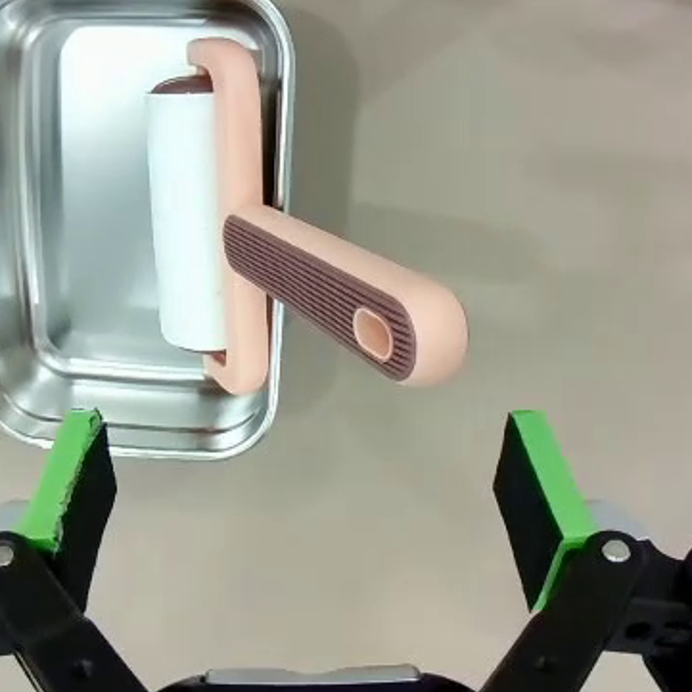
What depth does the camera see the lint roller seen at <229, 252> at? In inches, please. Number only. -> 9.6
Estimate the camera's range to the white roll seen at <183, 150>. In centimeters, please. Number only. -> 24.3
